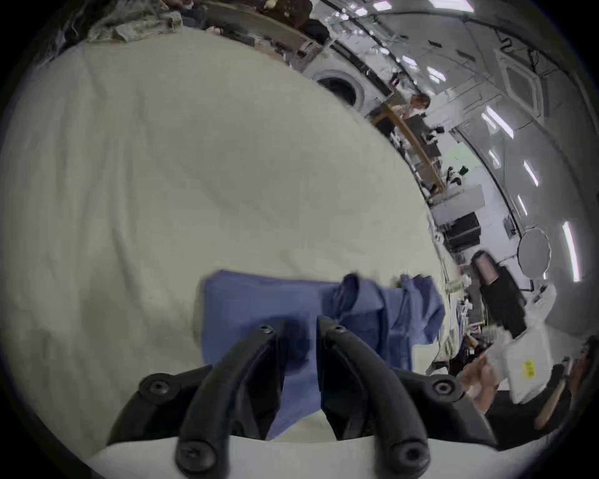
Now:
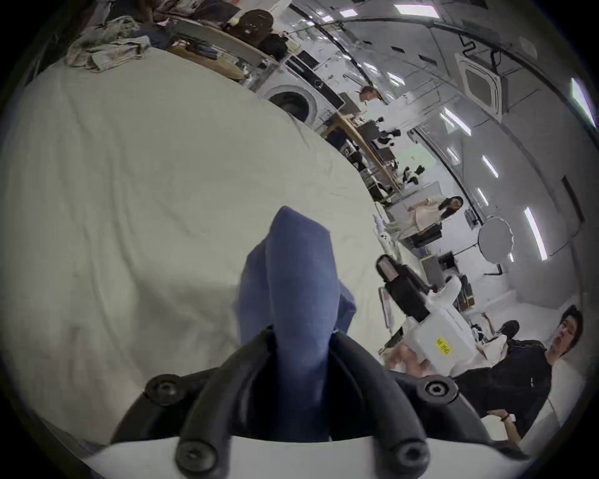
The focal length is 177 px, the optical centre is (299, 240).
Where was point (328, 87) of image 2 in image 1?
[376, 74]
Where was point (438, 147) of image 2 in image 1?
[479, 148]
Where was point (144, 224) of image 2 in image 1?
[161, 190]
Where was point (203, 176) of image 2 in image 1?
[261, 135]
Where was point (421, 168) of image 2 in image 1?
[465, 169]
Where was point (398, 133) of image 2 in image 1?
[441, 130]
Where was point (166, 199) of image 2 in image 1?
[203, 156]
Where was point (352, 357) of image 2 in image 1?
on the gripper
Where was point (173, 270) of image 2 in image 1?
[207, 273]
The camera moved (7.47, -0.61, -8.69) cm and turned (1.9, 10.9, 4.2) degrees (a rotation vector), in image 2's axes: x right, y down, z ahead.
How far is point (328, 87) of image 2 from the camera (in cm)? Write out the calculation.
Match in image 1: (376, 74)
Lens distortion: too large to triangulate
Depth by eye ≈ 94.9 cm
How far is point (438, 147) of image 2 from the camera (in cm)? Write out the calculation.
Match in image 1: (479, 148)
Lens distortion: too large to triangulate
Depth by eye ≈ 573.0 cm
